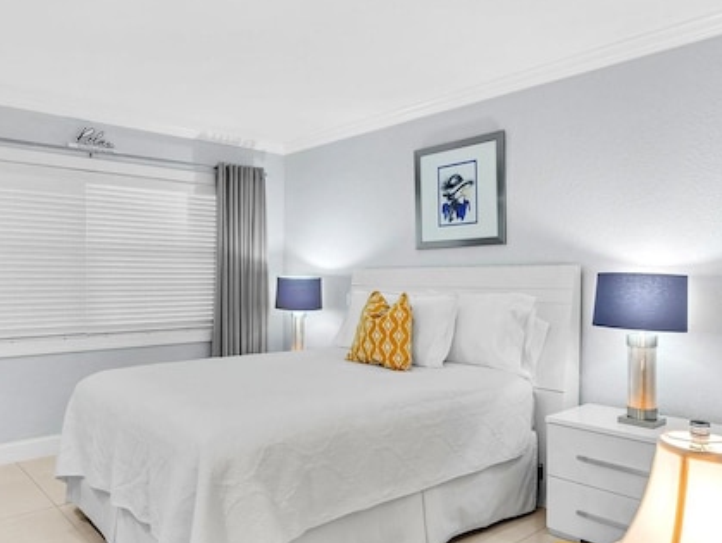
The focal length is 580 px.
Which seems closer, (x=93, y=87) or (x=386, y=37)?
(x=386, y=37)

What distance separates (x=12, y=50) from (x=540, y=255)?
10.5 ft

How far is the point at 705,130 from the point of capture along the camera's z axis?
2.97 m

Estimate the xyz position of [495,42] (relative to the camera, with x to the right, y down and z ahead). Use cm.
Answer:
(69, -119, 318)

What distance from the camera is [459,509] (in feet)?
9.23

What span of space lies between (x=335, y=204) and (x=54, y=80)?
7.42 feet

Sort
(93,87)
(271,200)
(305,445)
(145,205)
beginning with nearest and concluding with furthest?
(305,445) → (93,87) → (145,205) → (271,200)

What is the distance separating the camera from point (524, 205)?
3.66 m

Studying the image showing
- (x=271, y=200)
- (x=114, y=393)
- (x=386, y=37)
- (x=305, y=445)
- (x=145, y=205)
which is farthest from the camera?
(x=271, y=200)

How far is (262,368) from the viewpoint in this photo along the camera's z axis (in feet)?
10.4

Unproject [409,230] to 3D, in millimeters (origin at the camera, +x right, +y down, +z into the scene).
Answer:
(342, -295, 4311)

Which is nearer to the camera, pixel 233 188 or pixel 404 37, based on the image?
pixel 404 37

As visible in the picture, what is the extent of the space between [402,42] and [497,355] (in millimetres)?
1783

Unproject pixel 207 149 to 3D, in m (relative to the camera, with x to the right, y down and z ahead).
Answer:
(-1.30, -1.03, 4.86)

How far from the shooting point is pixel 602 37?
3.17 meters

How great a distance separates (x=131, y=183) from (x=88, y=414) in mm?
2220

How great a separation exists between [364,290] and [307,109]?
54.9 inches

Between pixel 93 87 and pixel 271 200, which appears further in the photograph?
pixel 271 200

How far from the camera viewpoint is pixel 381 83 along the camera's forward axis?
3.78 meters

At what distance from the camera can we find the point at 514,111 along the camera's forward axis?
12.2ft

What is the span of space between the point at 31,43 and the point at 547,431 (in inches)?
134

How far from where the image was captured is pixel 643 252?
3.15m

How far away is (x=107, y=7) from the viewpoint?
2.64 m
